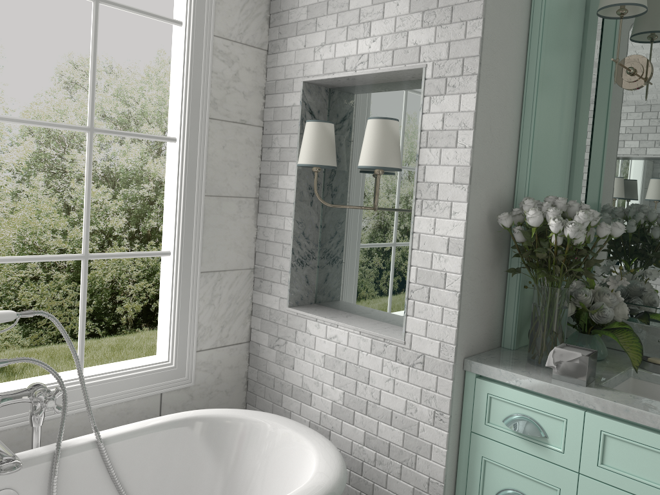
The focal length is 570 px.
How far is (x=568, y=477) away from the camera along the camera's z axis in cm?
192

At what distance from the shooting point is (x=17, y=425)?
2.18 meters

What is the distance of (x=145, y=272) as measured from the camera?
8106 mm

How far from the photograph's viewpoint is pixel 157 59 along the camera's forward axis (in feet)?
26.1

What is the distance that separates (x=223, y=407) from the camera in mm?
2898

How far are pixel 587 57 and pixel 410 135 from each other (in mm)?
882

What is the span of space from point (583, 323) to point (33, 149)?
6.63 metres

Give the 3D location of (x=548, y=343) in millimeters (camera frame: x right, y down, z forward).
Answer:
(812, 446, 2125)

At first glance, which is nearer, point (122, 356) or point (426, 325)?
point (426, 325)

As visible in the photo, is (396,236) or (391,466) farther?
(396,236)

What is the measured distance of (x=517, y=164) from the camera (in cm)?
236

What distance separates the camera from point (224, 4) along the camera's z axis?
268cm

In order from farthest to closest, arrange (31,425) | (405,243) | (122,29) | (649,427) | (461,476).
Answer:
(122,29) > (405,243) > (461,476) > (31,425) > (649,427)

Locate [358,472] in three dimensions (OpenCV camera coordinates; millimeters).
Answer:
(121, 1076, 2466)

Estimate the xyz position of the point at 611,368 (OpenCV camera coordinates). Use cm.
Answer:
(108, 56, 219)

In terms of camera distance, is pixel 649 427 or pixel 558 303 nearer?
pixel 649 427

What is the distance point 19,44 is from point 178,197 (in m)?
5.40

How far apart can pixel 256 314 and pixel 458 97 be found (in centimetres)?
151

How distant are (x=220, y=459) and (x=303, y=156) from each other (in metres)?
1.34

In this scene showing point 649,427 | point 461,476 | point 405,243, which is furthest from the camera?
point 405,243

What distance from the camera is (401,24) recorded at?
2.31 m

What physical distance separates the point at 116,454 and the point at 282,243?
116cm

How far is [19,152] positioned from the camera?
22.3 ft
